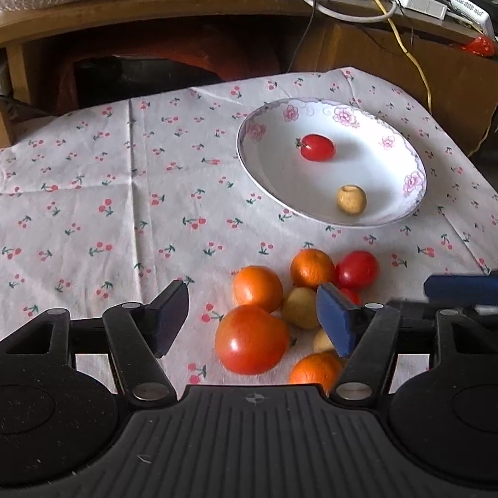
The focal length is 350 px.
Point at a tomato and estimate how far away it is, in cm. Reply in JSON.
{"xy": [316, 147], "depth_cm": 32.2}
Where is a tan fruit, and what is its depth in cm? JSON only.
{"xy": [351, 198], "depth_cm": 27.8}
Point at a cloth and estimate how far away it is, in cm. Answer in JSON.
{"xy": [70, 212], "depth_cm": 26.6}
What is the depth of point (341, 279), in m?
0.236
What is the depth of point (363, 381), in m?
0.063
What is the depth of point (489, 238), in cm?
30.0
